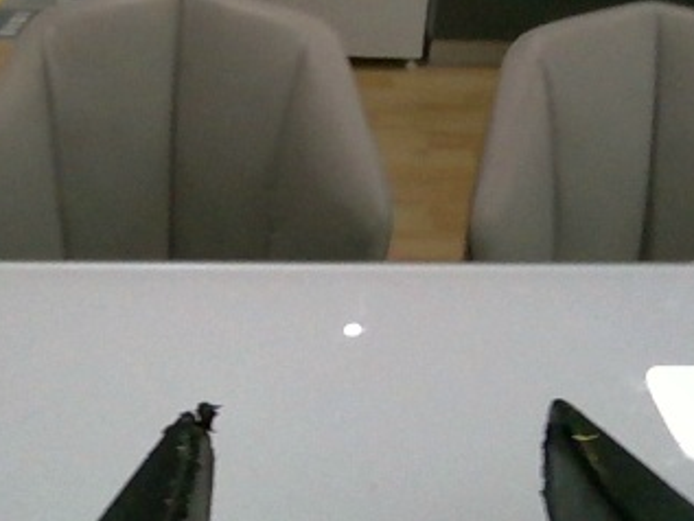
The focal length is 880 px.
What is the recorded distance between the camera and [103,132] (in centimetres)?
95.0

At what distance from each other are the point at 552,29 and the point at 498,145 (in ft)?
0.536

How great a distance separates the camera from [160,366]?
0.672 m

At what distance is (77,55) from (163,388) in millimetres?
452

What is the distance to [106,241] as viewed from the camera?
98.8 centimetres

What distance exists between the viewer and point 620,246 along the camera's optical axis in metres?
0.991

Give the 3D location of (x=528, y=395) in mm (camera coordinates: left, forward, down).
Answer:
(-134, 672, 100)

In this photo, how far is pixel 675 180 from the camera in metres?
0.978

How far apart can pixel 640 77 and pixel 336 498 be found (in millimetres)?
611

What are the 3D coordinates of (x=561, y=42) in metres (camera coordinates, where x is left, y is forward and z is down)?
(-0.229, 0.950, -0.235)

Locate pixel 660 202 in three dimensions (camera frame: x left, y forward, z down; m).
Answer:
(-0.342, 0.988, -0.065)

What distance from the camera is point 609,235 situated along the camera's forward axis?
0.981 meters

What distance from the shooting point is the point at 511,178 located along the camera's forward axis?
2.945 feet

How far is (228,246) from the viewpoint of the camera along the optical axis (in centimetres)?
99.2

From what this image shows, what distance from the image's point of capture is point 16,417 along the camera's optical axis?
615 mm

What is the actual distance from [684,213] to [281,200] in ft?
1.447
